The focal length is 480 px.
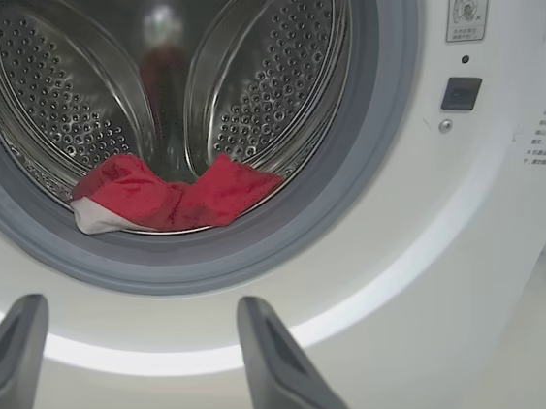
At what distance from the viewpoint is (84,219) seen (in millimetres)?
383

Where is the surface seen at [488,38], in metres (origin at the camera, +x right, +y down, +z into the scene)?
(0.126, -0.100, 0.329)

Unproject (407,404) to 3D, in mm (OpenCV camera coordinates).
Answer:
(117, 178, 455)

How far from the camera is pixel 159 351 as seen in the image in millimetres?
390

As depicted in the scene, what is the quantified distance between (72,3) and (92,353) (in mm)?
390

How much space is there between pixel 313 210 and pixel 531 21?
167 mm

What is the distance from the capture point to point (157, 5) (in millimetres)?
526

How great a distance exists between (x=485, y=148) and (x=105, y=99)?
41.5 cm

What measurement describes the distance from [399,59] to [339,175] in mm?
81

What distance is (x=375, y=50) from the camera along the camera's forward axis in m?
0.32

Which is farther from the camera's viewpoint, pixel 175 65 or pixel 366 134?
pixel 175 65

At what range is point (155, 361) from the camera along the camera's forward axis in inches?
15.30

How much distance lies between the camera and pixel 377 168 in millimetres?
355

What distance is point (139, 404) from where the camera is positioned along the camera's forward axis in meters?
0.40

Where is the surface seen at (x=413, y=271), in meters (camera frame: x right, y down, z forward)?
(0.100, 0.050, 0.383)

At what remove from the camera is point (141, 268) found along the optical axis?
1.180 ft

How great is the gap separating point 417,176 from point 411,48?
0.289 feet

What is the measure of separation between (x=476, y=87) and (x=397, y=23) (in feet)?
0.23

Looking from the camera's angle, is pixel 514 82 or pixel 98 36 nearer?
pixel 514 82

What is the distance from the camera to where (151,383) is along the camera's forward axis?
1.276ft

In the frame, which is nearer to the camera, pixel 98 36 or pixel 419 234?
pixel 419 234
